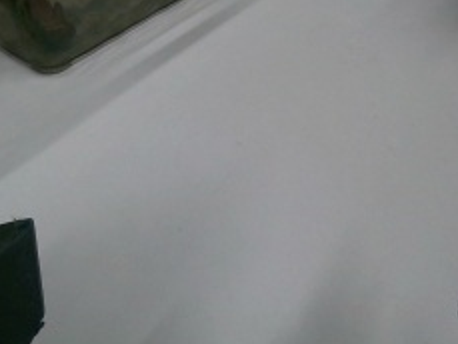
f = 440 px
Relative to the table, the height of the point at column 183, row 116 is 0.00 meters.
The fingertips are 0.04 meters off the table.
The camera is 0.13 meters above the table.
